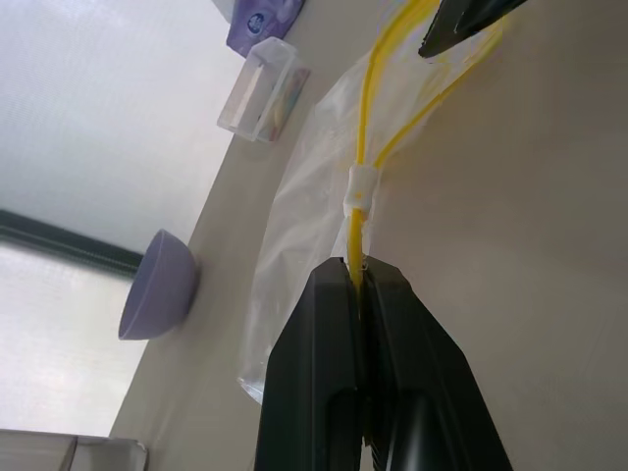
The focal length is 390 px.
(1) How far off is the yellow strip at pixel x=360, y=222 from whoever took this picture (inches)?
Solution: 4 in.
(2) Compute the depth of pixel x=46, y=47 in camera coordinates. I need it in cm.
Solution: 61 cm.
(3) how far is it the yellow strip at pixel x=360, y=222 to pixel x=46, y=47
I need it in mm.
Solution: 736 mm.
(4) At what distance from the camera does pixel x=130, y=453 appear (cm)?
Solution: 39 cm.
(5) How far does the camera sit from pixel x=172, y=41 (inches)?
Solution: 27 in.
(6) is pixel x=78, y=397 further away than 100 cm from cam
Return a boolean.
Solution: False
